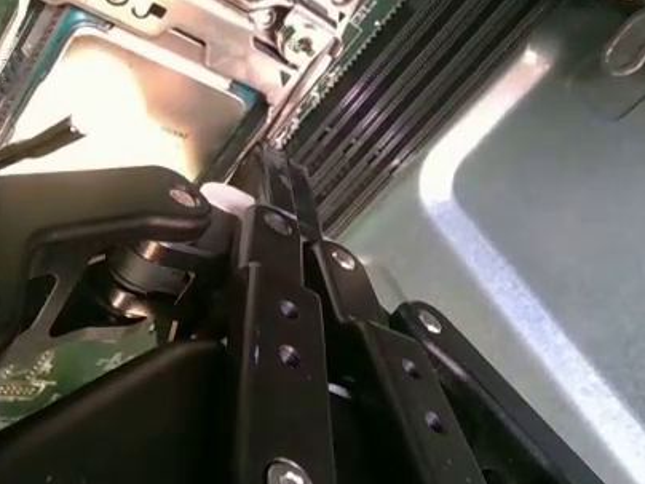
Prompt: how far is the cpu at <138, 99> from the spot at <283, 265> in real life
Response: About 5 cm

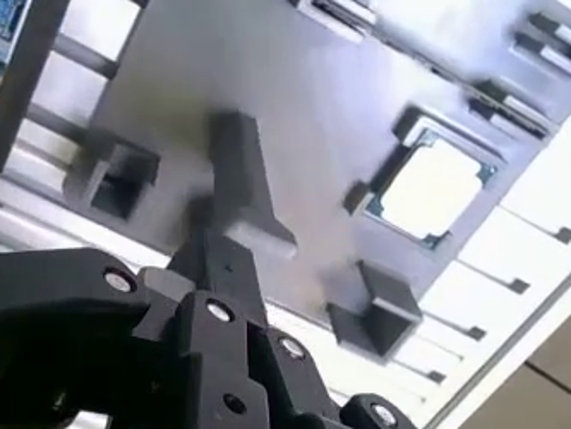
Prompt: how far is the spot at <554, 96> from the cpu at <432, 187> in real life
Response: About 7 cm

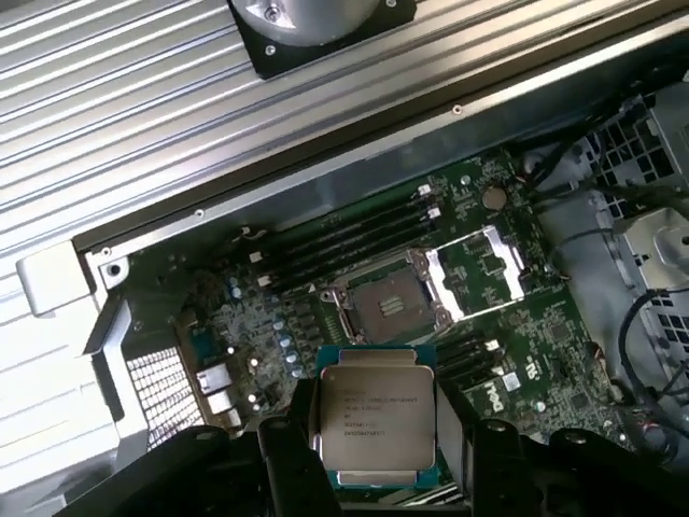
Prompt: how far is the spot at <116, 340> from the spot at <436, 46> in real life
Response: About 36 cm

